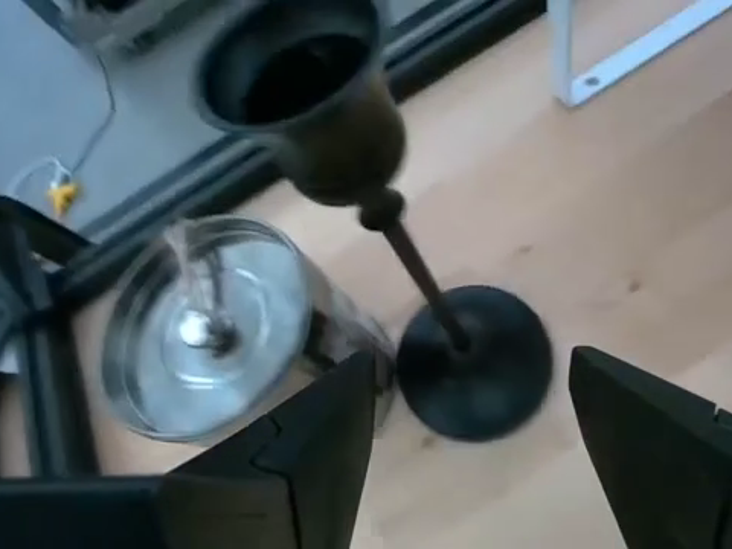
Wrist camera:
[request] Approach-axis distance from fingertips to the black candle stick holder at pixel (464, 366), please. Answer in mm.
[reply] 92 millimeters
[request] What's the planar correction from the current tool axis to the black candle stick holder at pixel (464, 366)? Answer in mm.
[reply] right: 7 millimeters and down: 53 millimeters
